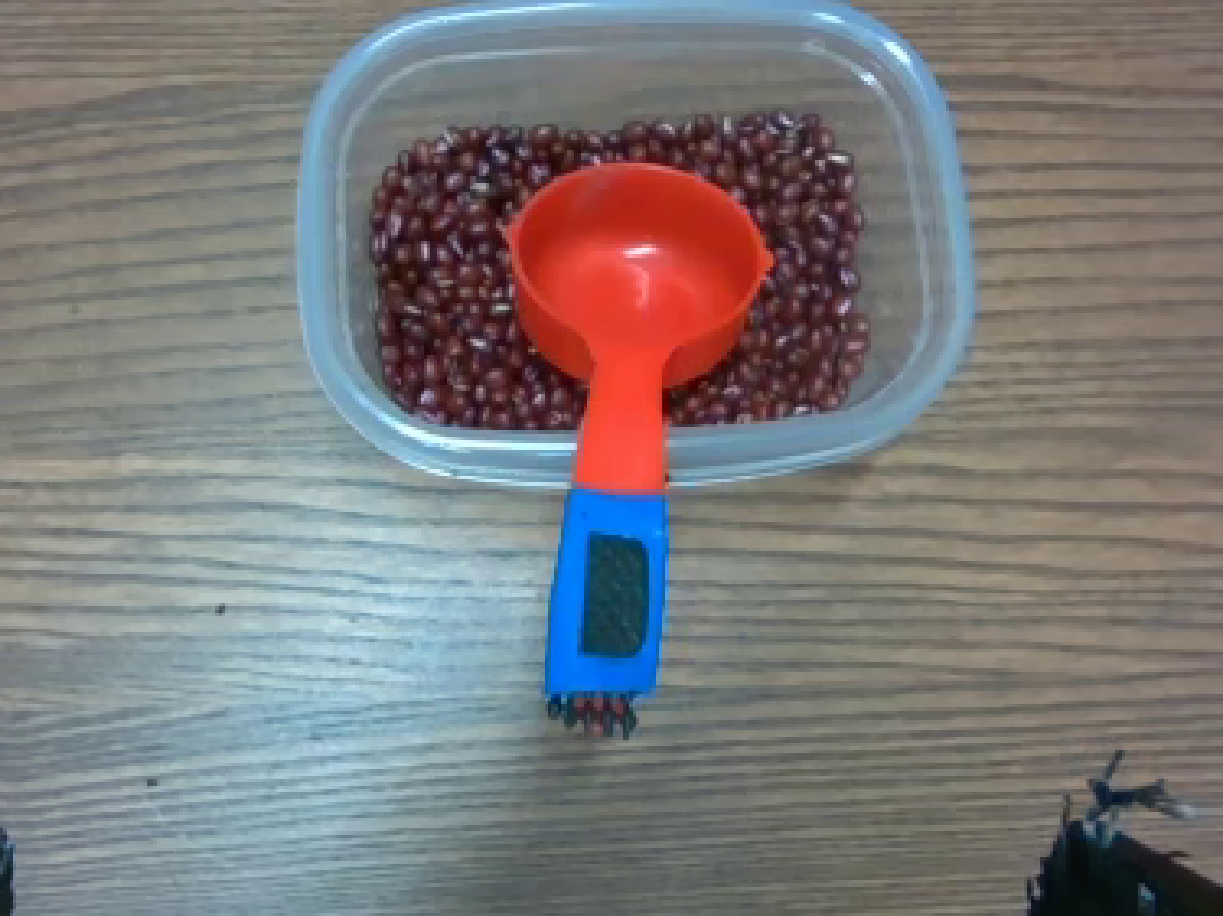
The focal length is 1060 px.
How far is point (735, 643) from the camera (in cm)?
30.7
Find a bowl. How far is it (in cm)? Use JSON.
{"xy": [585, 63], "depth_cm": 27.1}
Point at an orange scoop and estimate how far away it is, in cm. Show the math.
Position in the image: (637, 242)
Endpoints: (514, 270), (713, 368)
Size in pixels = √((713 - 514)² + (368 - 270)²) = 222 px
Real size ≈ 5.7 cm
Depth = focal length × real size / size in pixels = 1060 × 5.7 / 222 = 27.2 cm
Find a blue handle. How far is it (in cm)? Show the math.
Position in the image: (608, 572)
Endpoints: (601, 692), (614, 494)
Size in pixels = √((614 - 601)² + (692 - 494)²) = 198 px
Real size ≈ 4.3 cm
Depth = focal length × real size / size in pixels = 1060 × 4.3 / 198 = 23.0 cm
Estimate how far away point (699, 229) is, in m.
0.286
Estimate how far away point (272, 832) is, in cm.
29.4
